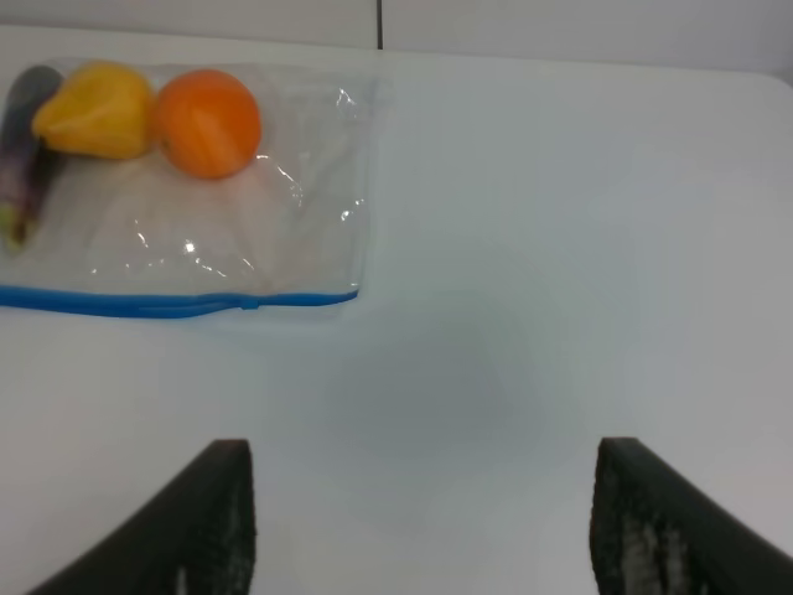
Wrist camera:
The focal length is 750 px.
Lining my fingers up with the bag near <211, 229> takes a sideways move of 5 in to the left.
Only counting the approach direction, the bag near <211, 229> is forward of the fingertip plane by 16 in.
